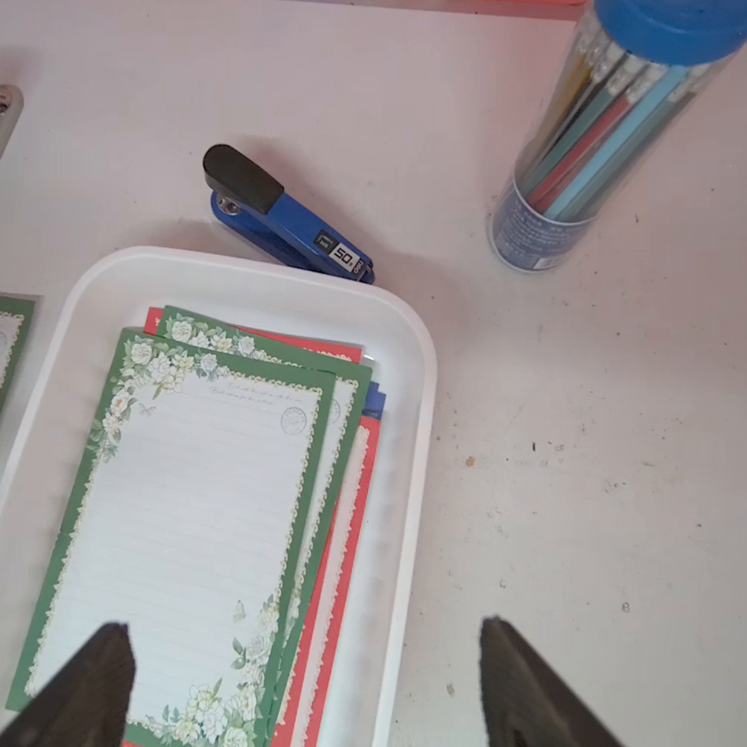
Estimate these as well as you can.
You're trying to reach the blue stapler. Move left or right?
For the blue stapler, it's left.
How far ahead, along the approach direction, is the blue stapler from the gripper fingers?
That'd be 12.5 inches.
